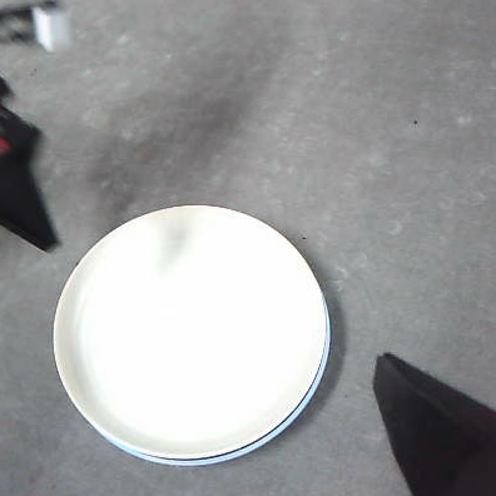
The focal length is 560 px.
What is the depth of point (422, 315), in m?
0.415
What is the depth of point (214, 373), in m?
0.418
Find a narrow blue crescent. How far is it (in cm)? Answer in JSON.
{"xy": [322, 370], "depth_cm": 38.7}
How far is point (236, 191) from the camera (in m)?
0.526
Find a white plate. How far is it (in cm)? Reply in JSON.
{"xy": [192, 328], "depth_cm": 44.4}
